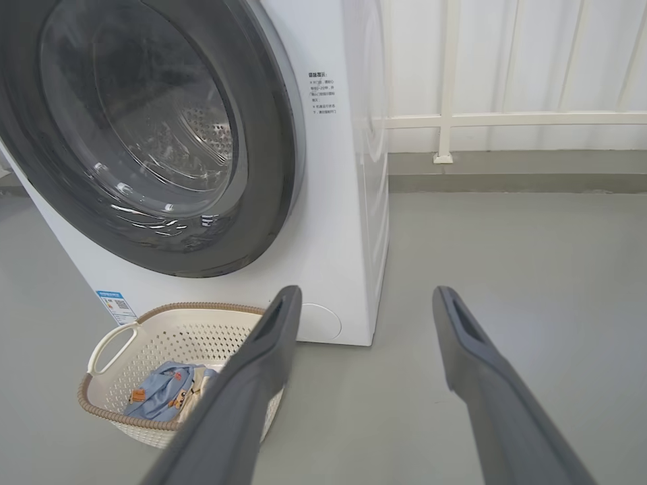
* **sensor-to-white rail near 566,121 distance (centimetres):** 100.7
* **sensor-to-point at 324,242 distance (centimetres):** 50.0
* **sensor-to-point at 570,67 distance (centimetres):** 91.7
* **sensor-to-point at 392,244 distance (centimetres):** 92.2
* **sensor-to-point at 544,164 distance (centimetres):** 107.6
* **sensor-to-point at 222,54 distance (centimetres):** 35.5
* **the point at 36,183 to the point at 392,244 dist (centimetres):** 74.6
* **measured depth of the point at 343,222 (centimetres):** 47.1
